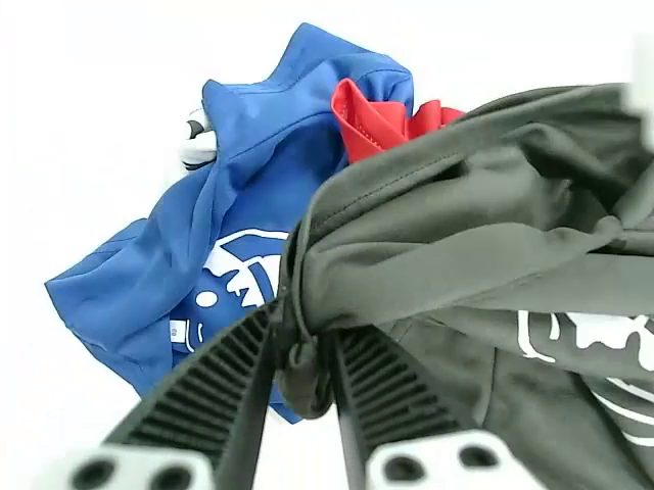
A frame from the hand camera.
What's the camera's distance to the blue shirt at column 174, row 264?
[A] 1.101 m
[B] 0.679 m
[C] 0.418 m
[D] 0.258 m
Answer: D
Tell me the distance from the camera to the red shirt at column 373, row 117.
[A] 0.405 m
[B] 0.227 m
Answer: B
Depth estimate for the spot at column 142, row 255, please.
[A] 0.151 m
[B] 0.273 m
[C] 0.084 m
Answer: B
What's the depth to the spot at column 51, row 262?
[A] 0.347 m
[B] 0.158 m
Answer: A
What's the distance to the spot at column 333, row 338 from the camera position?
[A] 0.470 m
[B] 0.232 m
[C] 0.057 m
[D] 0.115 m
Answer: D
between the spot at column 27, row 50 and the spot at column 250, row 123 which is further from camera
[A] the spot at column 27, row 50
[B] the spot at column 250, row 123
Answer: A
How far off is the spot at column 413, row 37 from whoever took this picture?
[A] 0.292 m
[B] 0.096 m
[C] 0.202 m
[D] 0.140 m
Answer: A
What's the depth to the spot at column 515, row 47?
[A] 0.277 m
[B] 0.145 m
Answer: A
